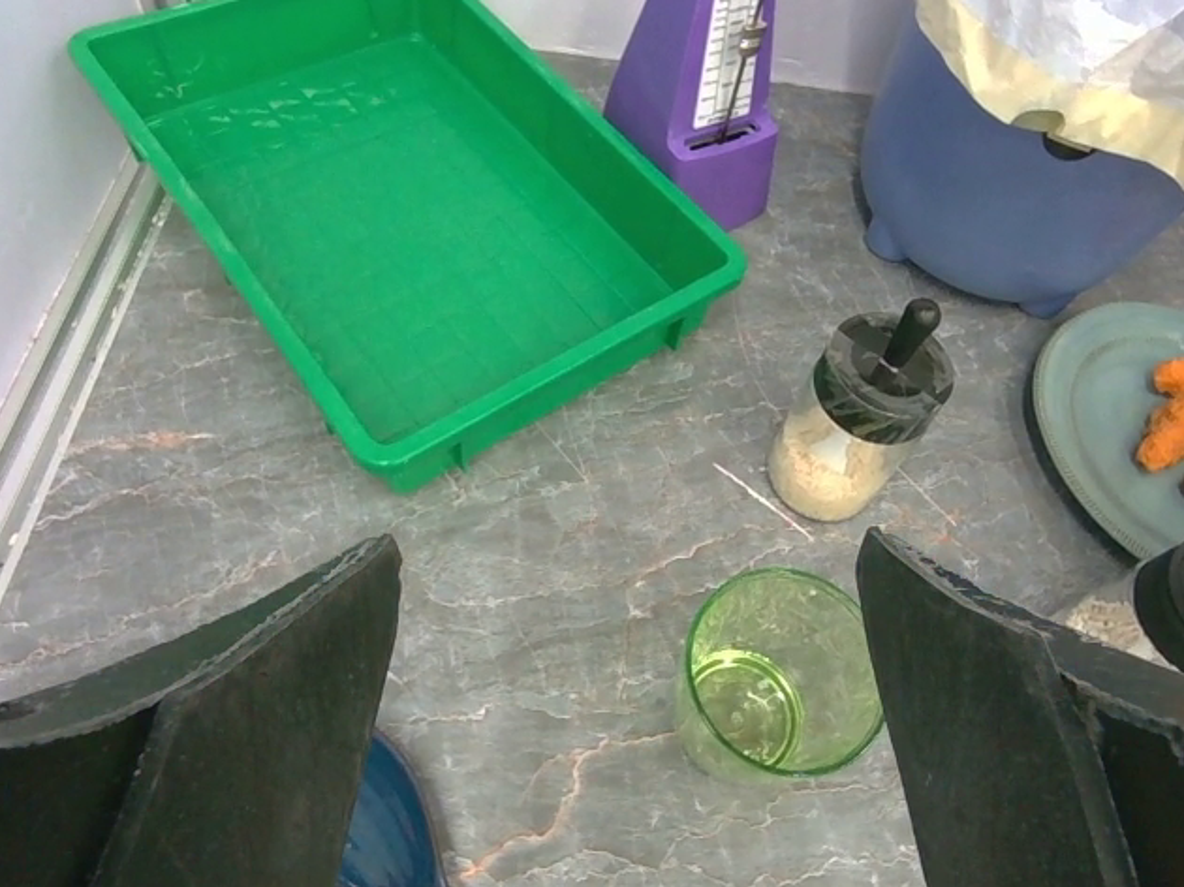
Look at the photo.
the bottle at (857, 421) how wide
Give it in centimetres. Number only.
5.9

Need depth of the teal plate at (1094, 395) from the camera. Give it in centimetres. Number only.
52.0

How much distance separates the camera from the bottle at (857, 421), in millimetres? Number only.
377

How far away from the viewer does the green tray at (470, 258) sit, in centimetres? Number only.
51.6

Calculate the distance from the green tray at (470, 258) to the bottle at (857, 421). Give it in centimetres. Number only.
27.4

